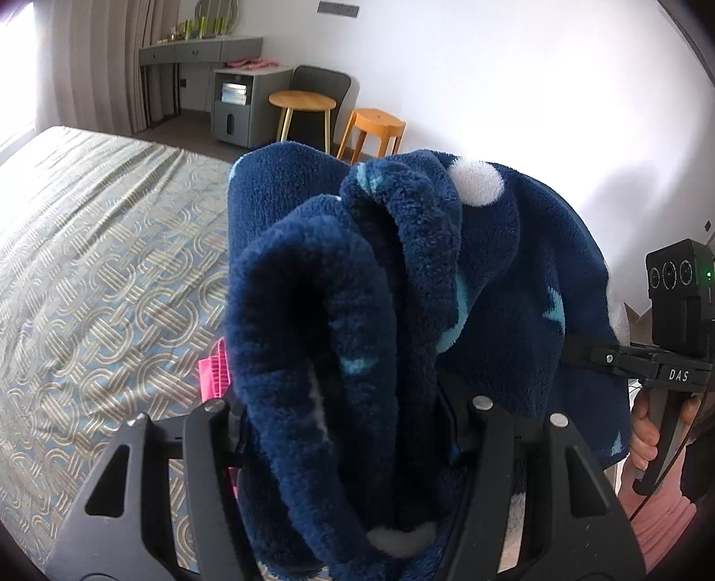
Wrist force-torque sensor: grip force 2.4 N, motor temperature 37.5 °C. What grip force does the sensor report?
The sensor reports a grip force of 2.4 N.
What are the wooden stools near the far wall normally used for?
They are normally used for sitting on.
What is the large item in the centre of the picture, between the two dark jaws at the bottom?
A fluffy dark blue fabric item
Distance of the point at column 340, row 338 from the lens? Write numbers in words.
Seven centimetres.
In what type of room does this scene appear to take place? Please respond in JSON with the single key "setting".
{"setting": "bedroom"}
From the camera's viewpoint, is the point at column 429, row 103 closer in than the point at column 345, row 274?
No.
